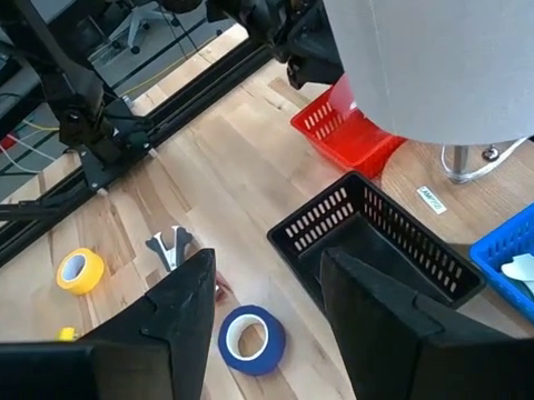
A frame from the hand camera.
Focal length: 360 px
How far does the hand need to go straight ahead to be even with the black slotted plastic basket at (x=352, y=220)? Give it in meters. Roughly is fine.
0.25 m.
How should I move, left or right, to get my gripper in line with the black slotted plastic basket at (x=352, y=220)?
Right.
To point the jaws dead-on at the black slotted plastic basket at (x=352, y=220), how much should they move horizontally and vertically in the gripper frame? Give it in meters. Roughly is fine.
Right by 0.11 m, down by 0.10 m.
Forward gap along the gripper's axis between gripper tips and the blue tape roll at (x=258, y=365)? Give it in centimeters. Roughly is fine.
15 cm.
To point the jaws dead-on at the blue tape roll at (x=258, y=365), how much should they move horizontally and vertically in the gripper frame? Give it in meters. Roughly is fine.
Right by 0.01 m, down by 0.20 m.
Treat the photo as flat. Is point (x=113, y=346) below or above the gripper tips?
Below.
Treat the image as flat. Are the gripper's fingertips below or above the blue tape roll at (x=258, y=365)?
Above.
